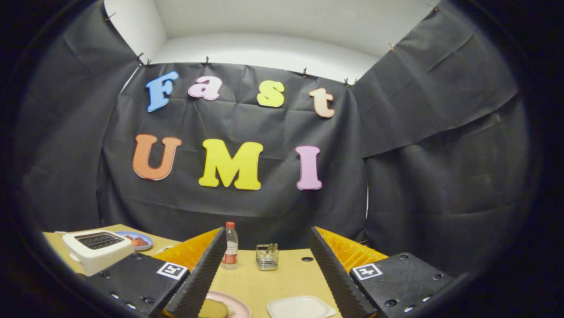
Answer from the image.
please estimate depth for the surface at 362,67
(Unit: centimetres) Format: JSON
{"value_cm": 178.1}

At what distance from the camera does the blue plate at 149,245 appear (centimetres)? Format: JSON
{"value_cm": 46.7}

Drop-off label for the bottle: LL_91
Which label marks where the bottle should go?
LL_91

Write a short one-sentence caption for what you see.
Two gripper fingers reach over a table of household items in front of a wall of bright letters.

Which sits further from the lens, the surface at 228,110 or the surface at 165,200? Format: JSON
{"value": "surface at 228,110"}

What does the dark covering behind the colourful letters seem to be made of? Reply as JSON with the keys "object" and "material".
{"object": "dark covering", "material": "fabric"}

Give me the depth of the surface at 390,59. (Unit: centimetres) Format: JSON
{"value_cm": 79.9}

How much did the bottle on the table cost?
I can't tell from the photo.

